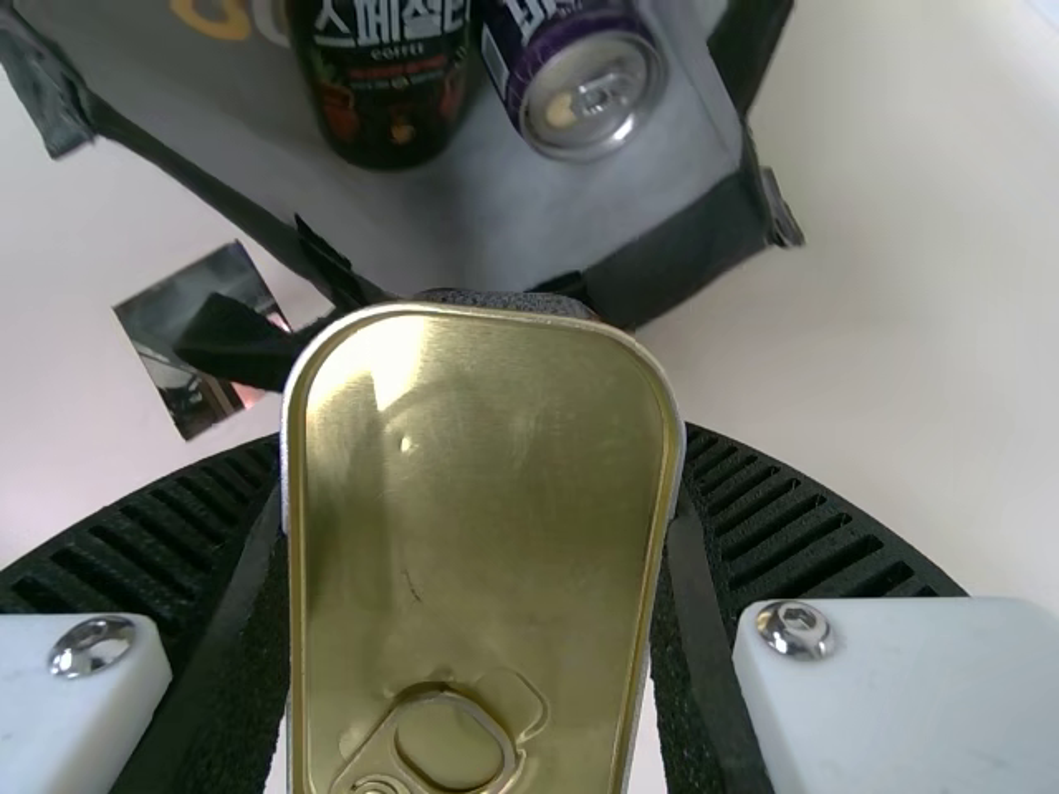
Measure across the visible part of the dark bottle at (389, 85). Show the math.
Real size ≈ 6.0 cm
Edge pixels: (308, 85), (467, 85)
Size in pixels = 467 - 308 = 159 px
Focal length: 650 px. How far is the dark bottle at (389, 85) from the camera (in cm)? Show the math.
Distance from the camera = focal length · real size / size in pixels = 650 · 6.0 / 159 = 24.5 cm
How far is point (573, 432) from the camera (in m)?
0.094
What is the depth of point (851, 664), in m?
0.060
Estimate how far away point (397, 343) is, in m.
0.092
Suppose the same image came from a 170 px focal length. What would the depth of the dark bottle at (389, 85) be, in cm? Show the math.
Distance from the camera = focal length · real size / size in pixels = 170 · 6.0 / 159 = 6.4 cm
